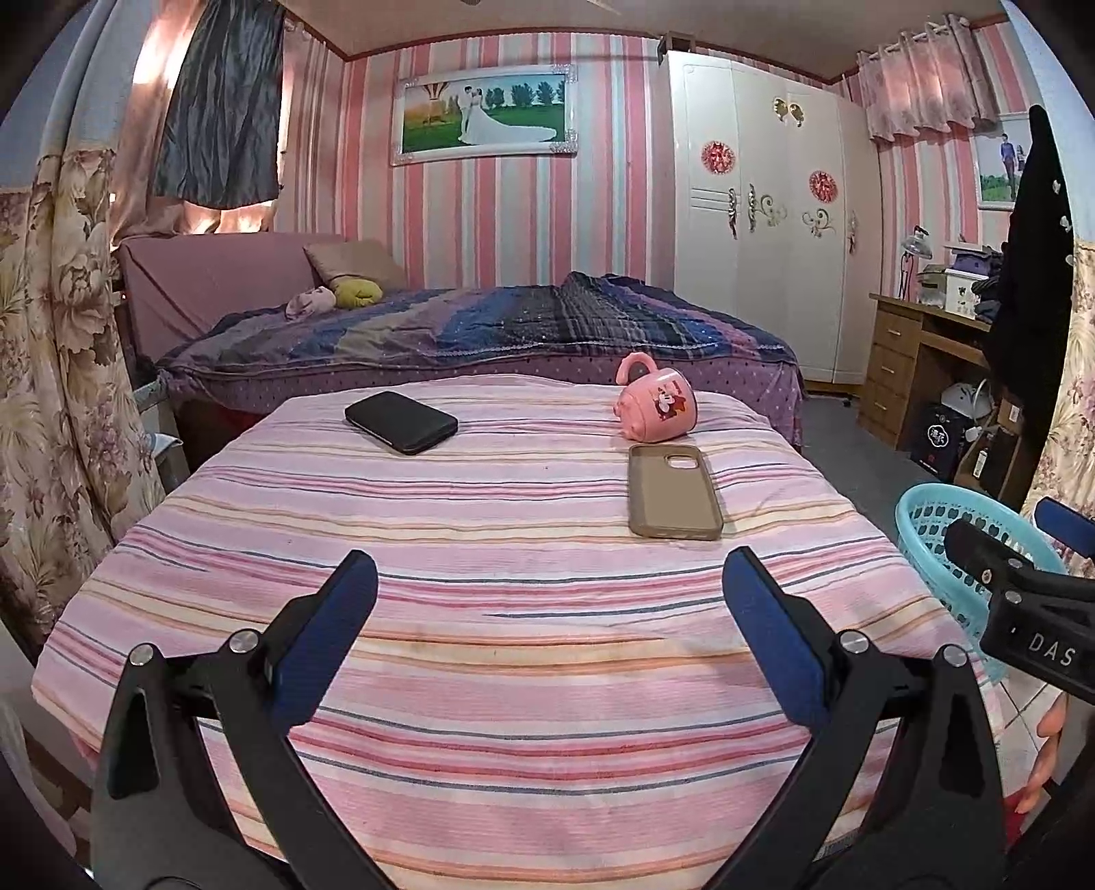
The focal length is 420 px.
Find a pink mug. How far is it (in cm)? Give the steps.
Position in the image: (654, 407)
Edge pixels: (618, 396), (696, 401)
Apparent size = √((696 - 618)² + (401 - 396)²) = 78 px
Physical size ≈ 8.7 cm
Depth = focal length × physical size / apparent size = 420 × 8.7 / 78 = 46.8 cm
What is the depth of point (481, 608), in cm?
24.3
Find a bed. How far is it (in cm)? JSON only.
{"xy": [480, 617], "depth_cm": 23.6}
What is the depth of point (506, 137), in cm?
241.6
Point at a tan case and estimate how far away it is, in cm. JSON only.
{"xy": [675, 492], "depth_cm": 36.3}
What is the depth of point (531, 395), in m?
0.565
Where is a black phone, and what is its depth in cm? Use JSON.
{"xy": [401, 422], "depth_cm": 48.2}
